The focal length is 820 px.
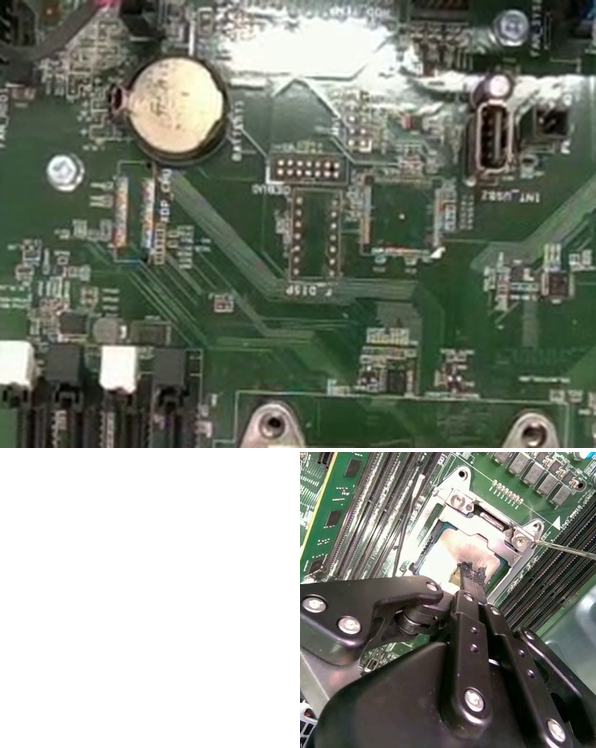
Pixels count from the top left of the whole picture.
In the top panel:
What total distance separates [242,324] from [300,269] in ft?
0.056

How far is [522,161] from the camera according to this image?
17.7 centimetres

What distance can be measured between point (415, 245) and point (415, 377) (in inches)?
1.11

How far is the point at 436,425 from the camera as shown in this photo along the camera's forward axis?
17.1cm

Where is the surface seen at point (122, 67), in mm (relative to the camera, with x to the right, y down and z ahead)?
(-37, -33, 182)

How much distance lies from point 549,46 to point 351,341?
0.077 m

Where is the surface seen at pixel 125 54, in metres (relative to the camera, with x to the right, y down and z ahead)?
(-0.037, -0.036, 0.182)

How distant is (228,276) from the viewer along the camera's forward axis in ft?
0.576

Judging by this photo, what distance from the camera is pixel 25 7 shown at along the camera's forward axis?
17.6cm

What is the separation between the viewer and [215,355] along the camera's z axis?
174mm

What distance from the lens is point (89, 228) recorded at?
177mm

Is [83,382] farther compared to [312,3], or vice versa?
[312,3]

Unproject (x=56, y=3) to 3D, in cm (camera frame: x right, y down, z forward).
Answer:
(-5.2, -4.7, 18.3)

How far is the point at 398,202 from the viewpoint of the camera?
0.177m

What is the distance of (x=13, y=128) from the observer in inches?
7.09

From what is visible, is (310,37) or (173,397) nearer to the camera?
(173,397)

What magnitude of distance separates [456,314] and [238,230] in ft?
0.165

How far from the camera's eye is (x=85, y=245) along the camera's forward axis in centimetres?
17.7

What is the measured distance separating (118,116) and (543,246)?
9.4 cm

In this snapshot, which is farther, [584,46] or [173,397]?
[584,46]

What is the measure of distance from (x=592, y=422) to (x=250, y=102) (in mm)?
101
